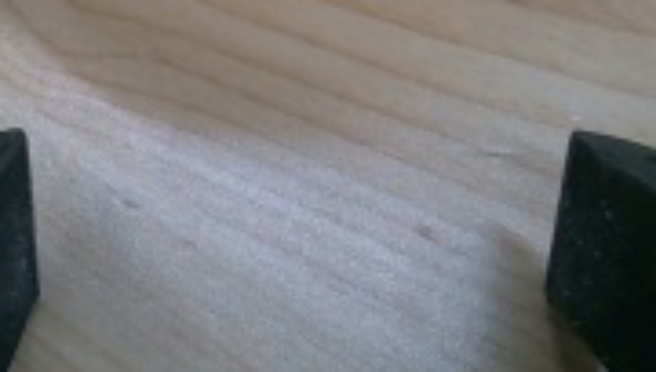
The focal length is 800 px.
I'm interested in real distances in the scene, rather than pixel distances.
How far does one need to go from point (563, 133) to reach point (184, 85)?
0.056m

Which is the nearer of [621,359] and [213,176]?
[621,359]

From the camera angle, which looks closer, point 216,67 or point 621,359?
point 621,359

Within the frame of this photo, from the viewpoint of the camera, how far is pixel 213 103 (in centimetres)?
11.6

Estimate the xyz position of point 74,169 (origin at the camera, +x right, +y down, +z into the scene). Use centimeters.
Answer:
(-3.6, -0.2, 10.9)

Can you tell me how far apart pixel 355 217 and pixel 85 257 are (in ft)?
0.122

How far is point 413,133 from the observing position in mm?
118

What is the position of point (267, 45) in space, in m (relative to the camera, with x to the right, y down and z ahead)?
(-0.010, -0.022, 0.122)

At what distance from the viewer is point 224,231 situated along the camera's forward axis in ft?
0.354

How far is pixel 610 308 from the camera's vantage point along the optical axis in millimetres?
85

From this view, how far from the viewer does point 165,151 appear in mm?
112

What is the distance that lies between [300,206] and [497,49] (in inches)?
1.63

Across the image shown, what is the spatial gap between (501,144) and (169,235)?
5.0 centimetres

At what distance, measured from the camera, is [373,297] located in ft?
0.349

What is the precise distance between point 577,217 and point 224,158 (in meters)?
0.048

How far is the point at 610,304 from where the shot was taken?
0.280 feet

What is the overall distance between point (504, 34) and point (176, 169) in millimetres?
56

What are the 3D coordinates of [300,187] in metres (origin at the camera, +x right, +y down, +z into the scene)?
(-0.004, 0.000, 0.112)

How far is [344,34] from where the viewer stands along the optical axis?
125mm

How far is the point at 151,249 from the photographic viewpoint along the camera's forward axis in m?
0.105
